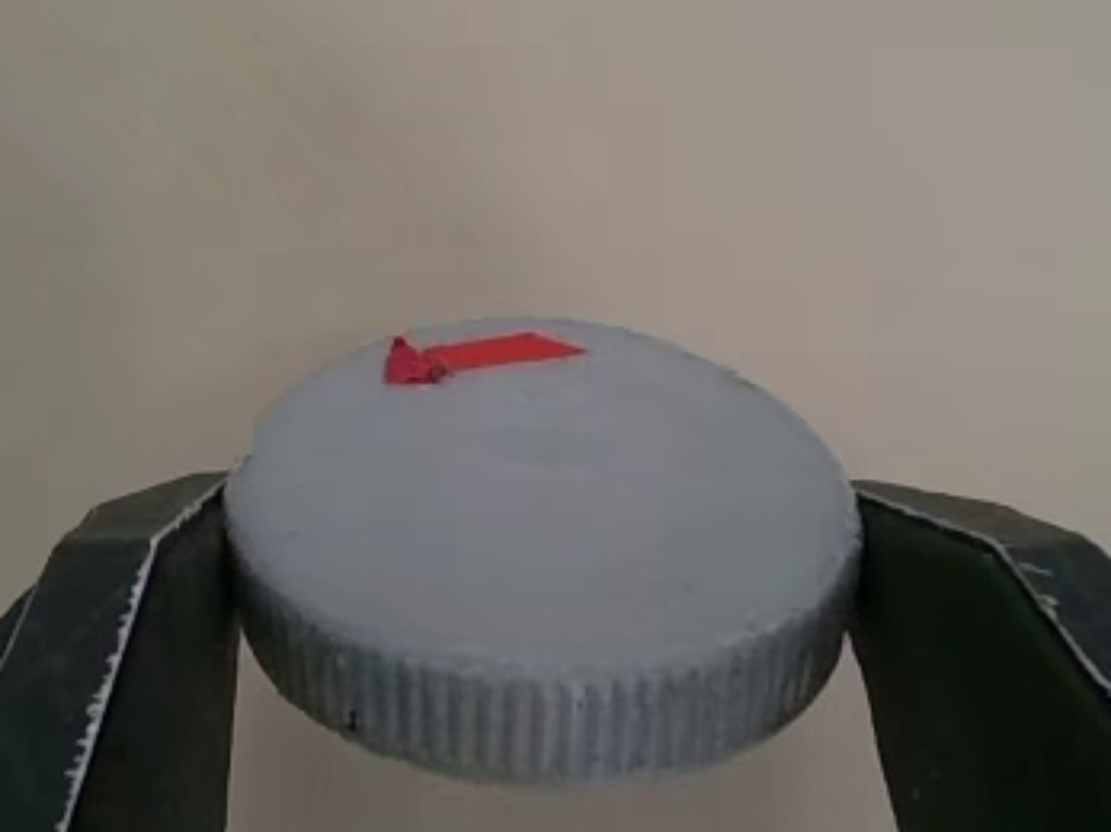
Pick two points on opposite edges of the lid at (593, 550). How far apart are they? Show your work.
Real size ≈ 4.3 cm
Endpoints: (235, 550), (859, 550)
Size in pixels = 859 - 235 = 624 px
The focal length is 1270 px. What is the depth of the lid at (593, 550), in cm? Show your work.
Depth = focal length × real size / size in pixels = 1270 × 4.3 / 624 = 8.8 cm
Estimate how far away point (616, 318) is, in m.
0.136
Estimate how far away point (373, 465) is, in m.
0.095
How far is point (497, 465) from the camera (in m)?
0.094
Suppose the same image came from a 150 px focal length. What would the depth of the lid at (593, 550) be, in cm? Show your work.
Depth = focal length × real size / size in pixels = 150 × 4.3 / 624 = 1.0 cm
